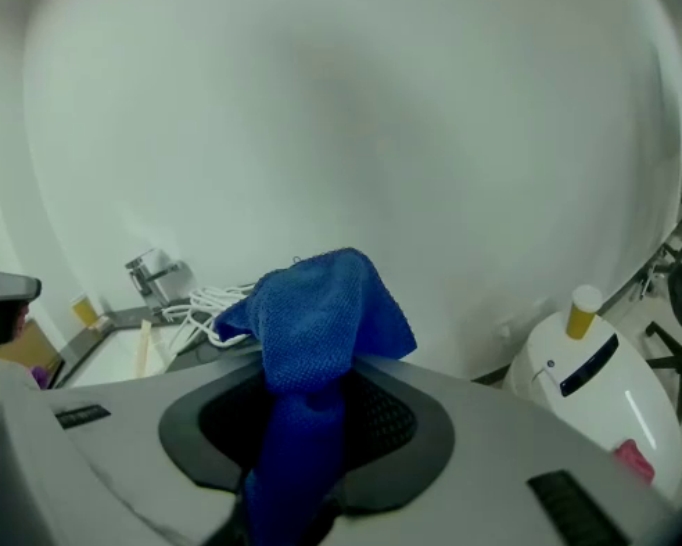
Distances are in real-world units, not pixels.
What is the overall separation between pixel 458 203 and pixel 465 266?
22.0cm

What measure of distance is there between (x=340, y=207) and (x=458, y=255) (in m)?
0.42

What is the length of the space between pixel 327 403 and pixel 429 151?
621mm

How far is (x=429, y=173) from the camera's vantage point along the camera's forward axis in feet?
1.75

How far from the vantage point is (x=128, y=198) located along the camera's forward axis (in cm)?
45.1

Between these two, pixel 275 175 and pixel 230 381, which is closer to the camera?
pixel 230 381

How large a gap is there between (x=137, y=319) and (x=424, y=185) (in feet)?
3.55

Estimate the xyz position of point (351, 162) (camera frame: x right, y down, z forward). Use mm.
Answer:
(32, -285, 503)

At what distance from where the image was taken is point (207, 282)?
0.60m

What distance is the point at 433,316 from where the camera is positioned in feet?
2.46

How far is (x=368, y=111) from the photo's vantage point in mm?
448

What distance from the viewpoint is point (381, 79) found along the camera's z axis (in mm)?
411

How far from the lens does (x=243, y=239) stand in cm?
55.2

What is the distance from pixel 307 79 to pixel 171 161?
44.8 centimetres

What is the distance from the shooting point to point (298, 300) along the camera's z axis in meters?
0.10

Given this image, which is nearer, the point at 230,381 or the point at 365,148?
the point at 230,381

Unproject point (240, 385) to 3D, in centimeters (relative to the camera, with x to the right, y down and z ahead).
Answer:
(-3.6, 4.3, 6.9)

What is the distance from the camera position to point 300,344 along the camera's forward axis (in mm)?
89

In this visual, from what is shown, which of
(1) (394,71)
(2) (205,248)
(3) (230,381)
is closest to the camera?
(3) (230,381)

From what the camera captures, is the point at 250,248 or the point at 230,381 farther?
the point at 250,248

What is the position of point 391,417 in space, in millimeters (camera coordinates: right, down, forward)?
(20, 55, 73)

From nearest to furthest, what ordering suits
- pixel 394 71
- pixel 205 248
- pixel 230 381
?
1. pixel 230 381
2. pixel 394 71
3. pixel 205 248

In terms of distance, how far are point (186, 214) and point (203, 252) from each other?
0.13 metres
